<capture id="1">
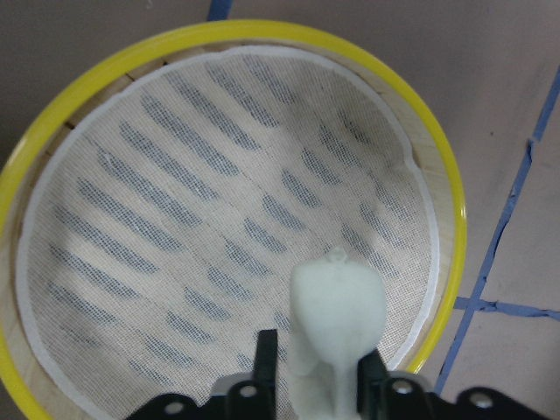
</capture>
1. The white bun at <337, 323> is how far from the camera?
15.1 cm
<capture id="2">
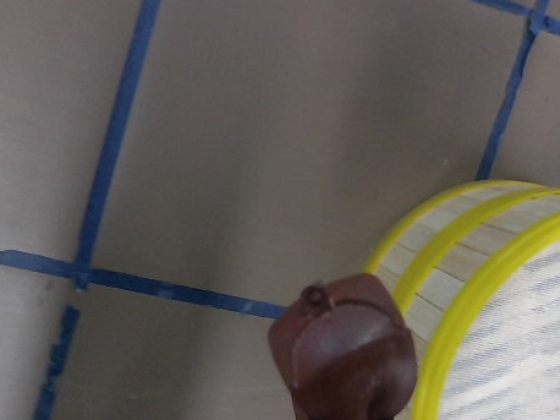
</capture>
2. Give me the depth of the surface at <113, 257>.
35.2 cm
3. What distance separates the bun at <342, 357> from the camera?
13.8 cm
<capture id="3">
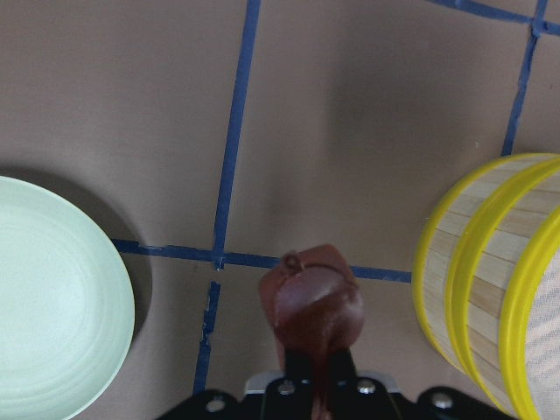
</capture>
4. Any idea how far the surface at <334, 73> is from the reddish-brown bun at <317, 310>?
24.4 cm
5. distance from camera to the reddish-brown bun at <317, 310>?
13.8 cm
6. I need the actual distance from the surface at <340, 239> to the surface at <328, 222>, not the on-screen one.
1.9 cm
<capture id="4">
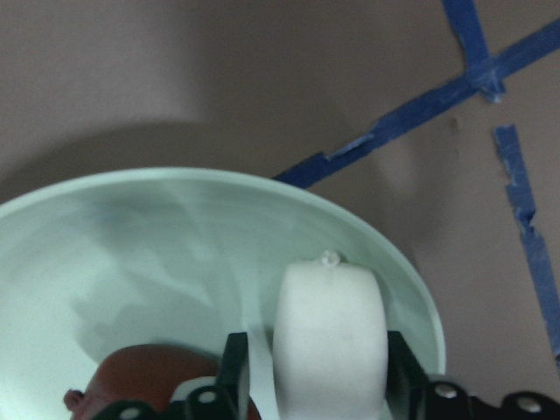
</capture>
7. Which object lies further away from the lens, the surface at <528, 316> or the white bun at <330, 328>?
The surface at <528, 316>
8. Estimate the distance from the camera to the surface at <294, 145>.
14.2 cm
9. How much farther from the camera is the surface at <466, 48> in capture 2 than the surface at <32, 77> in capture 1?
19.8 cm
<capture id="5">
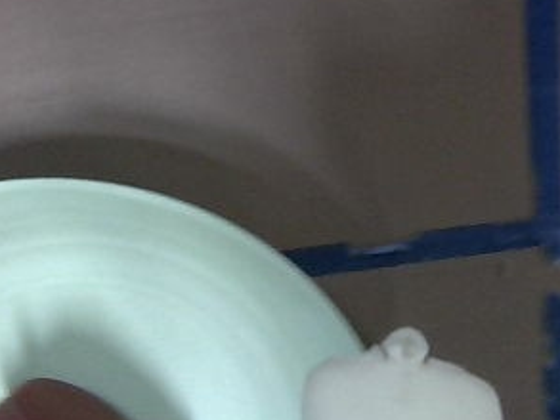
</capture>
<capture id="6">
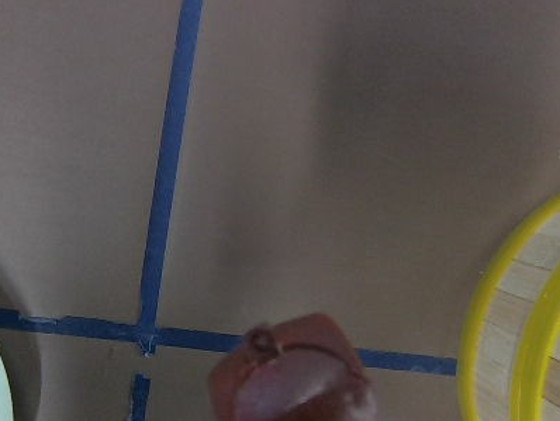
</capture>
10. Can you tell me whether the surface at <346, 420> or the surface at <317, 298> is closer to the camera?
The surface at <346, 420>
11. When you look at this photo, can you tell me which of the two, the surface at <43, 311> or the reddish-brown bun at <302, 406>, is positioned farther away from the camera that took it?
The surface at <43, 311>
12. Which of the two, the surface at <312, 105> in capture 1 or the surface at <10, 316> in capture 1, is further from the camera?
The surface at <312, 105> in capture 1
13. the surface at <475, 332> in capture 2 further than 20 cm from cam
Yes
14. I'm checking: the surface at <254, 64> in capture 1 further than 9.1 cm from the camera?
Yes
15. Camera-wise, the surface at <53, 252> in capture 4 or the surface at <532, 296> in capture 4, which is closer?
The surface at <53, 252> in capture 4
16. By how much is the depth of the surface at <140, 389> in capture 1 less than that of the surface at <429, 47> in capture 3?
12.8 cm
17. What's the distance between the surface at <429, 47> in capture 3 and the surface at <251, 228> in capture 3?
21.4 cm
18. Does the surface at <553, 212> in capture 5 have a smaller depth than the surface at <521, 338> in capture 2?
Yes
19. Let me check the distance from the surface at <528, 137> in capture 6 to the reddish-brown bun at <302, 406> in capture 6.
28.0 cm
